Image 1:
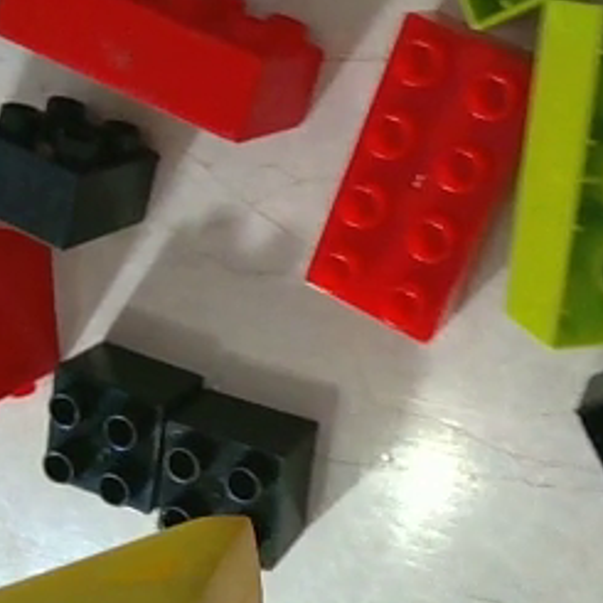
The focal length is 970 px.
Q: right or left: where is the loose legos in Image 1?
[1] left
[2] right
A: [2]
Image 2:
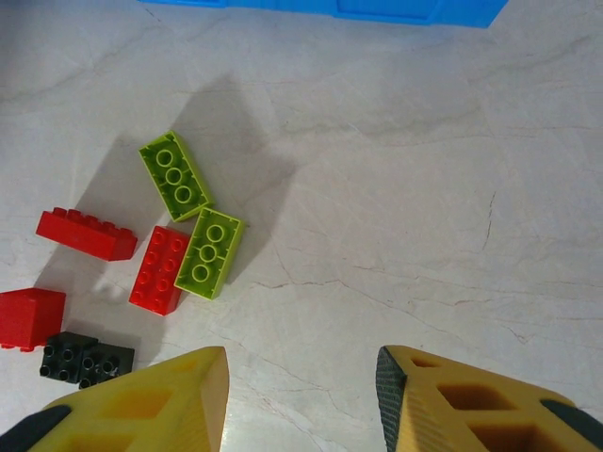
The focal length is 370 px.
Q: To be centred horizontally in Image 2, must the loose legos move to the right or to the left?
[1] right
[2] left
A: [1]
